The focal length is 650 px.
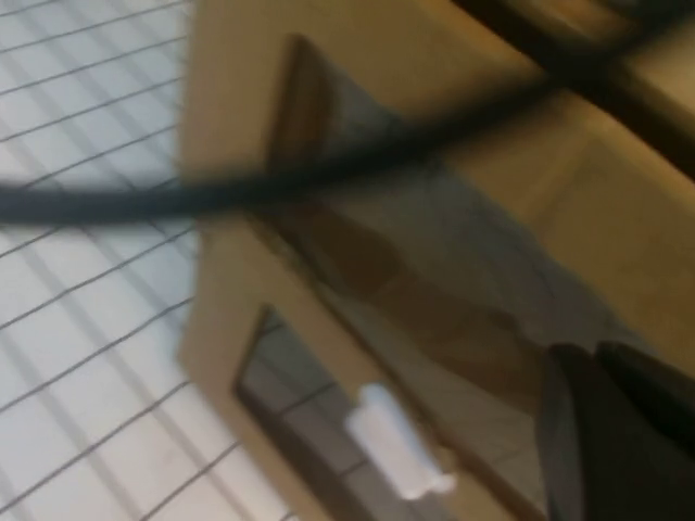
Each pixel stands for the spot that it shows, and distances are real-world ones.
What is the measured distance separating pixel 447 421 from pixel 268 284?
0.09 metres

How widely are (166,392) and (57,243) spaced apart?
136 mm

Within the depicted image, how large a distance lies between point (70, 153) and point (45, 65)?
113 millimetres

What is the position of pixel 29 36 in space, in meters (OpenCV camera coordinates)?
(-0.271, -0.204, 0.581)

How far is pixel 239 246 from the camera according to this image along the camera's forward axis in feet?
0.88

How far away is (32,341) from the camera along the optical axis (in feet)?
1.29

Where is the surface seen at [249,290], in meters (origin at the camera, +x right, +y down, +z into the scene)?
(-0.038, 0.010, 0.280)

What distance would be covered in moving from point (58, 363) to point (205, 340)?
103 millimetres

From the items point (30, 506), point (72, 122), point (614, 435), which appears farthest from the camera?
point (72, 122)

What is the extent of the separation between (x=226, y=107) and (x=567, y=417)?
166 millimetres

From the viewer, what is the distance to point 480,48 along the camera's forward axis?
148mm

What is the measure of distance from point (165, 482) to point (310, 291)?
177 millimetres

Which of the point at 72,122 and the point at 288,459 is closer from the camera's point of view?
the point at 288,459

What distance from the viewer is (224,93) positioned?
218 millimetres

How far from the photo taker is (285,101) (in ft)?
0.67

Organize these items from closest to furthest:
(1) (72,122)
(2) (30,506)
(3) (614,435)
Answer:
(3) (614,435) < (2) (30,506) < (1) (72,122)

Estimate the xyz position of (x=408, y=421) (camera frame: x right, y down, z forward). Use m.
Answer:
(0.025, 0.054, 0.230)

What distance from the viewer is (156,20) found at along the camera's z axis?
2.109 feet

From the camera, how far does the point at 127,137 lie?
20.70 inches

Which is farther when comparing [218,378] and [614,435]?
[218,378]

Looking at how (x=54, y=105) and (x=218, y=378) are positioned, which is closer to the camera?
(x=218, y=378)

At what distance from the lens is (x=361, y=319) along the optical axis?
0.24 metres

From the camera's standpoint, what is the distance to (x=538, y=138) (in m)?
0.15
